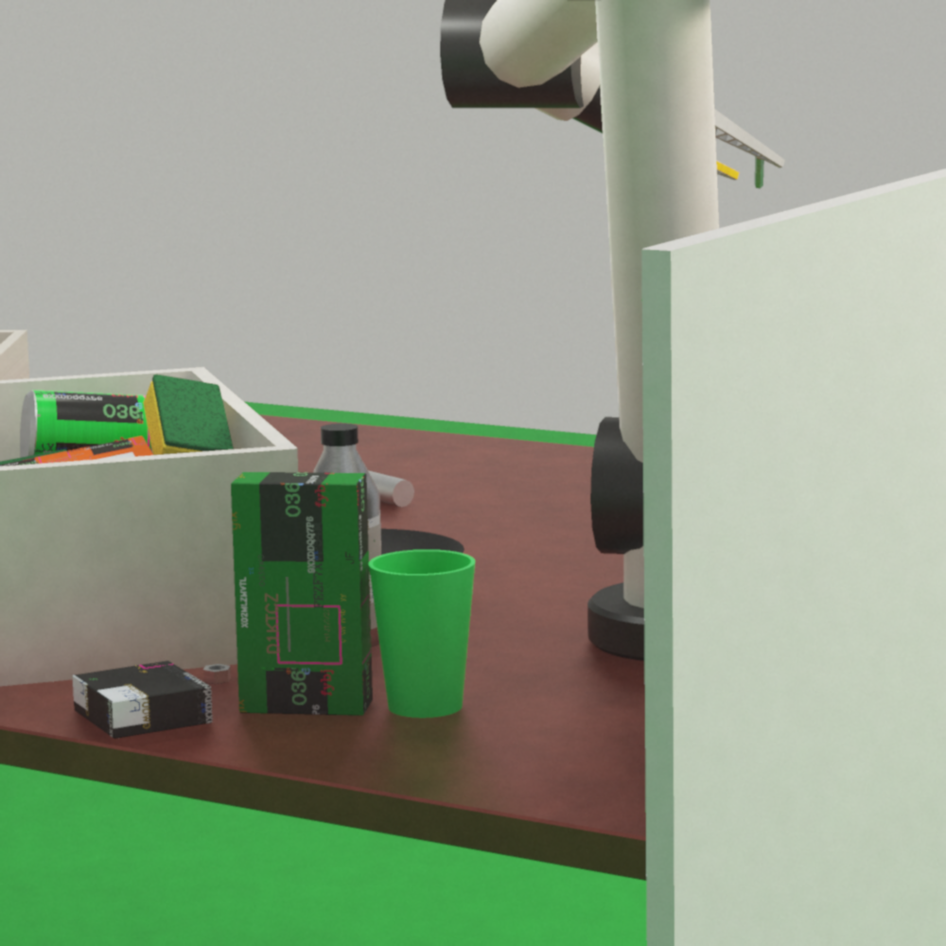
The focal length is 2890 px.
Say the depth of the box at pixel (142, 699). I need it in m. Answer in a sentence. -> The range from the camera to the box at pixel (142, 699) is 2.10 metres.
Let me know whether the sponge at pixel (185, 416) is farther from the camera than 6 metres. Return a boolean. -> False
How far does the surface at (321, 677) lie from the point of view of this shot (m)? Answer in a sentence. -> Along the camera's viewing axis, the surface at (321, 677) is 2.13 metres out.
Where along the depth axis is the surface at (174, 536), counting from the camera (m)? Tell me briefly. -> The surface at (174, 536) sits 2.25 metres from the camera.
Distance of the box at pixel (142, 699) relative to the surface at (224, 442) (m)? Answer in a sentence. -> The actual distance between the surface at (224, 442) and the box at pixel (142, 699) is close to 0.35 metres.
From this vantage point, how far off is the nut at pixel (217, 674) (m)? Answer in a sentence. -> In this image, the depth of the nut at pixel (217, 674) is roughly 2.22 metres.
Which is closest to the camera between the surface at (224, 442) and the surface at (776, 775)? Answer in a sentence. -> Comparing how far the surface at (224, 442) and the surface at (776, 775) are from the camera, the nearer is the surface at (776, 775).
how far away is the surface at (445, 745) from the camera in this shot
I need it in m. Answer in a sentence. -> The camera is separated from the surface at (445, 745) by 2.06 metres.
